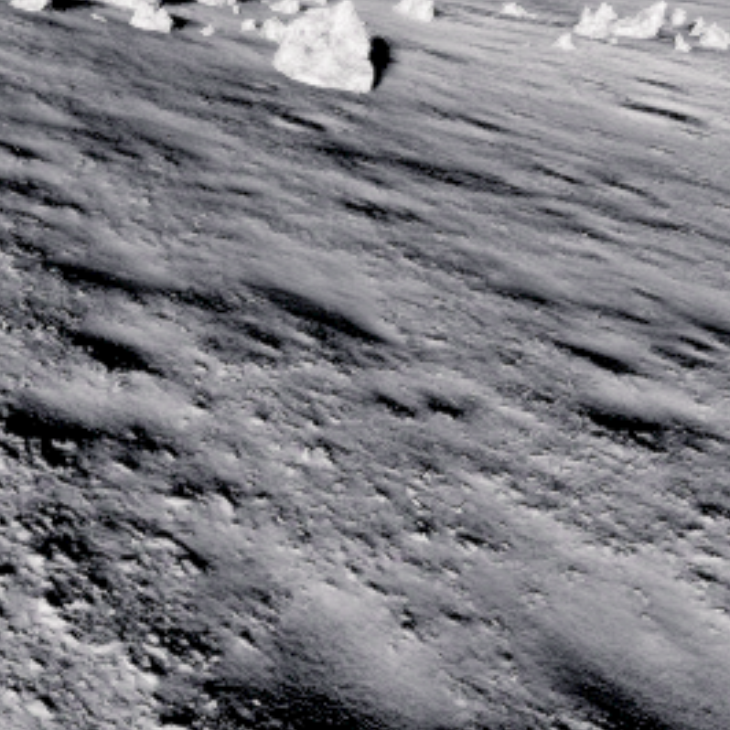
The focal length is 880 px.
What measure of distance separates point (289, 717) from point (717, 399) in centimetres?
526

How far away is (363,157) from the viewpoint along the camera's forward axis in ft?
38.2

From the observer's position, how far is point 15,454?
4.31 meters

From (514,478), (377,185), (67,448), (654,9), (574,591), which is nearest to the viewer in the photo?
(67,448)

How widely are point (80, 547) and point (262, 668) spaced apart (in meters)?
1.02

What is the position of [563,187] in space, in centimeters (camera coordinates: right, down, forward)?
(244, -225, 1256)

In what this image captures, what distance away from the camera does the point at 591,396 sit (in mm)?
7037

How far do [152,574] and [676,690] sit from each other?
8.15 feet

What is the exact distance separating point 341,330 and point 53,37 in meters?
9.82

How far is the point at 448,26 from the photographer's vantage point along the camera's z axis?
24.4 meters

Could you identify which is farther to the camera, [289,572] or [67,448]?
[67,448]

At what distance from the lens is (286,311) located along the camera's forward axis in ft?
22.7

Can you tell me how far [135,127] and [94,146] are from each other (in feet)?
3.86

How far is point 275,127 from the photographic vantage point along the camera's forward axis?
12.0 m

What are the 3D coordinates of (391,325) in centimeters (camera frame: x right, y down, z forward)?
(15, -29, 723)

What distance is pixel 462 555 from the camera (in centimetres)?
476

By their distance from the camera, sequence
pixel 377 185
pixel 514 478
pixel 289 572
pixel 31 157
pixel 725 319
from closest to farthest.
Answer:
pixel 289 572 → pixel 514 478 → pixel 31 157 → pixel 725 319 → pixel 377 185

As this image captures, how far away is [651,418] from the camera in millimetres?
6974

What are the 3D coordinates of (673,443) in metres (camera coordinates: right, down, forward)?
(2.06, 0.58, 6.71)

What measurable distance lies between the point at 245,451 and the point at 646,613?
7.36 ft

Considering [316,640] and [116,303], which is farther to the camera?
[116,303]

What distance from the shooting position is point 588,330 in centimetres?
825
